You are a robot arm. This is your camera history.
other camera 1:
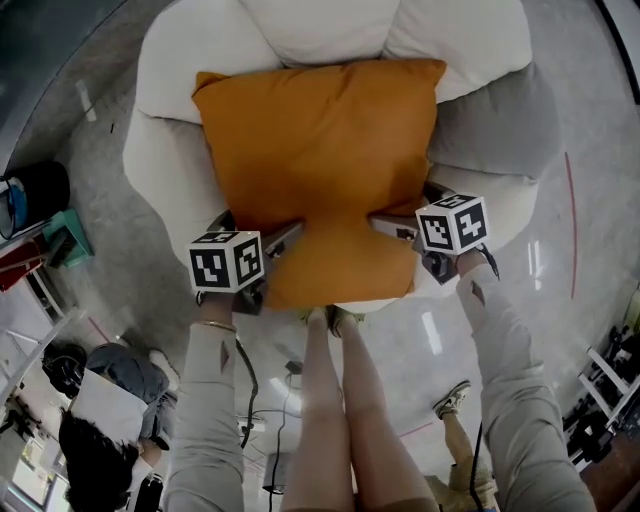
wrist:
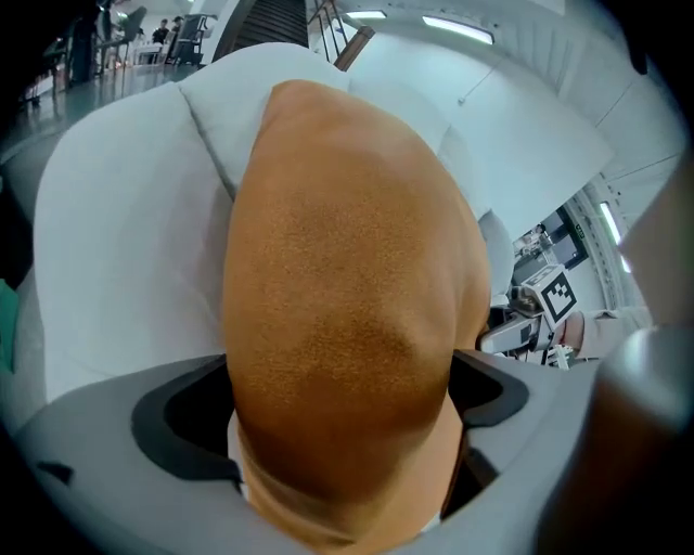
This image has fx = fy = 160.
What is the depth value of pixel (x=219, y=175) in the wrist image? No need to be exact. Estimated at 12cm.
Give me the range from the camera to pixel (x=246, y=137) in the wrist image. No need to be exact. 11cm from the camera.
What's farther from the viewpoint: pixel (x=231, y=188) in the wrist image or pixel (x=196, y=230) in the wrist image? It would be pixel (x=231, y=188) in the wrist image.
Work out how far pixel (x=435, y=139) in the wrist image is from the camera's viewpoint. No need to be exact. Its depth is about 25cm.
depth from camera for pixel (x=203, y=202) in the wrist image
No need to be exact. Its depth is about 10cm.
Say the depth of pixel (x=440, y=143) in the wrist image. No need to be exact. Roughly 26cm from the viewpoint.
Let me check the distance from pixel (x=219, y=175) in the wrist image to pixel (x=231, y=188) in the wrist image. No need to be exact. The distance is about 2cm.
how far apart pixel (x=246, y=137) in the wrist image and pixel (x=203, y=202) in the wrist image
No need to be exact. That's roughly 7cm.
